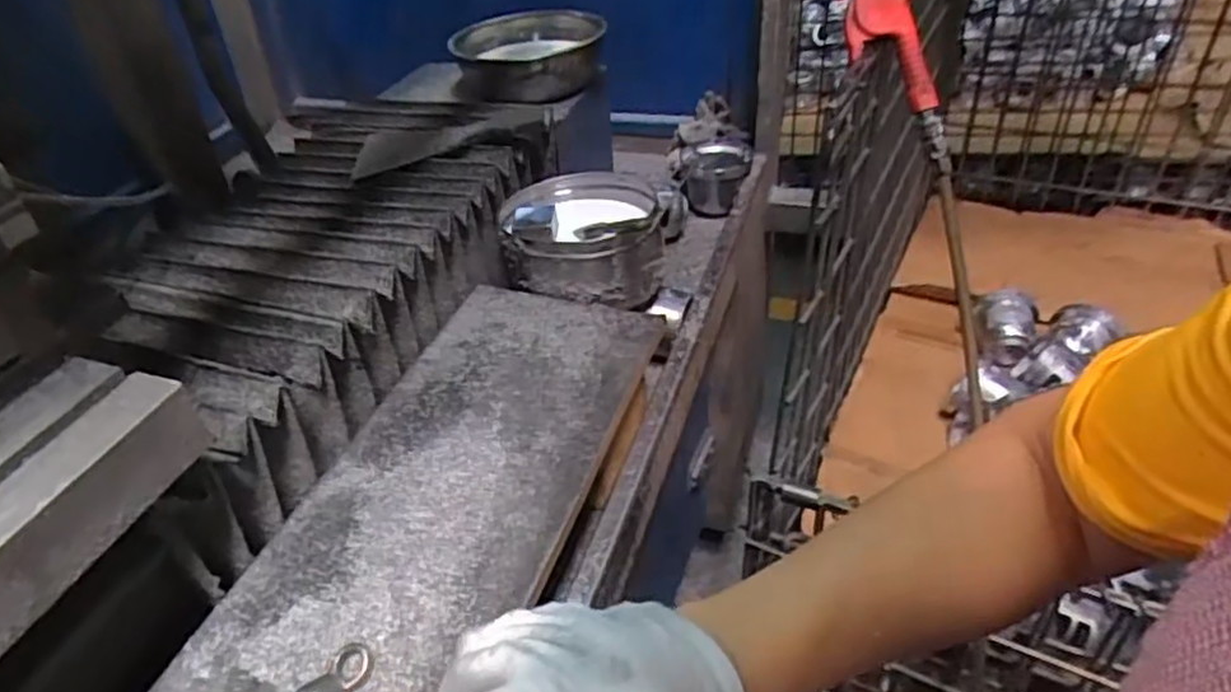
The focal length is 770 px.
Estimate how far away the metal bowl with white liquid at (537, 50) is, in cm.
95.9
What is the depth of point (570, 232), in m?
0.714
